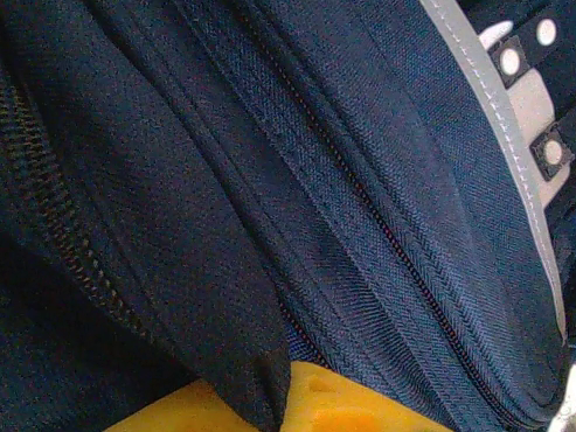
The point at <288, 29> lies at roughly 9.5cm from the camera.
From the lens, the point at <185, 63> is about 8.9cm away.
The z-distance from the camera to the point at <553, 293> is 16.1cm.
Along the camera's viewing axis, the point at <436, 193> is 11.9cm out.
The point at <21, 416> sits 8.4cm from the camera.
